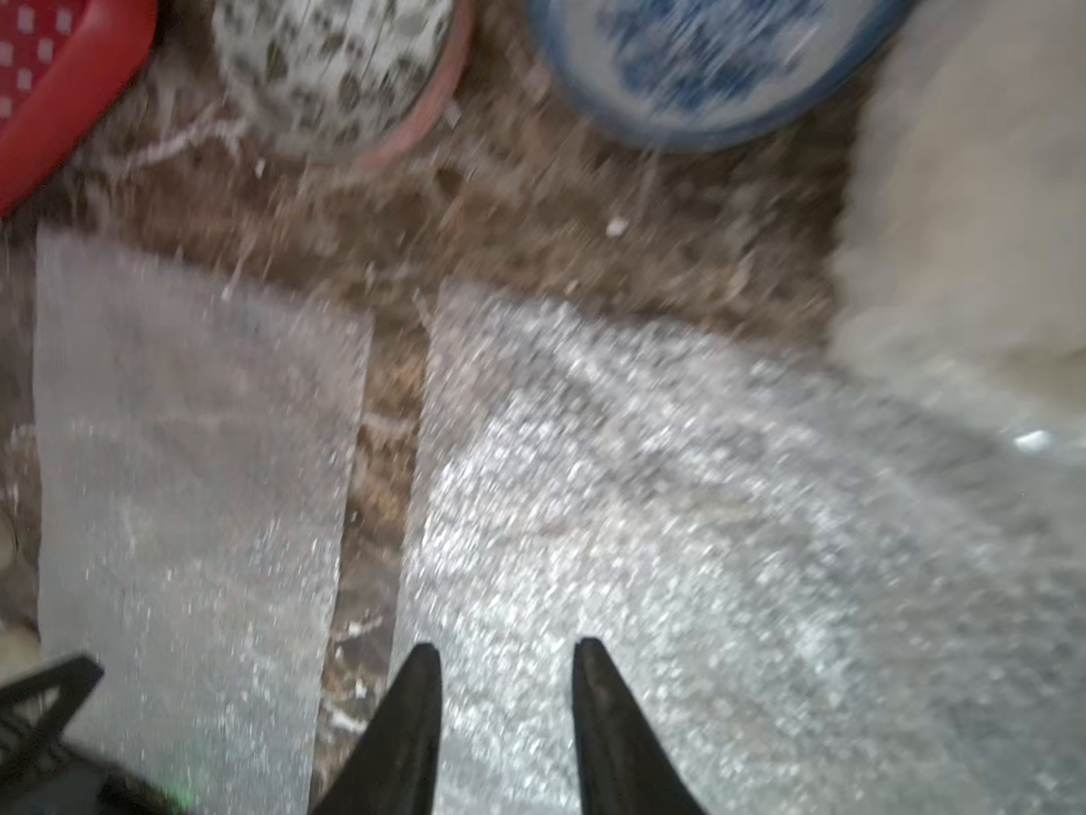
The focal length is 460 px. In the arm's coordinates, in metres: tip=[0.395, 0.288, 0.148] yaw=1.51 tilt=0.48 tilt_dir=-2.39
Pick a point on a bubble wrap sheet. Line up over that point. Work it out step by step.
Bubble wrap sheet: at (197, 388)
Going straight down, the gripper lands at: (607, 480)
Error right in the picture ≈ -0.269 m
Error up in the picture ≈ 0.030 m
Picture right, in the arm's axes = (cos(yaw), sin(yaw)) = (cos(1.51), sin(1.51)) = (0.061, 0.998)
Picture up, in the arm's axes = (-sin(yaw), cos(yaw)) = (-0.998, 0.061)
Move = error right × picture right + error up × picture up = -0.269 × (0.061, 0.998) + 0.030 × (-0.998, 0.061) = (-0.046, -0.267) m
Target = tip + move = (0.395, 0.288) + (-0.046, -0.267) = (0.349, 0.021) m
Length of the move = √((-0.046)² + (-0.267)²) = 0.271 m
Lined up already (within 0.02 m)? 0.271 ≥ 0.02, so no
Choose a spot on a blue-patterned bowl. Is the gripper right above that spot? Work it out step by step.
Blue-patterned bowl: at (686, 75)
Going straight down, the gripper lands at: (607, 480)
Error right in the picture ≈ 0.027 m
Error up in the picture ≈ 0.157 m
Picture right, in the arm's axes = (cos(yaw), sin(yaw)) = (cos(1.51), sin(1.51)) = (0.061, 0.998)
Picture up, in the arm's axes = (-sin(yaw), cos(yaw)) = (-0.998, 0.061)
Move = error right × picture right + error up × picture up = 0.027 × (0.061, 0.998) + 0.157 × (-0.998, 0.061) = (-0.155, 0.037) m
Target = tip + move = (0.395, 0.288) + (-0.155, 0.037) = (0.240, 0.325) m
Length of the move = √((-0.155)² + 0.037²) = 0.159 m
Lined up (within 0.02 m)? 0.159 ≥ 0.02, so no
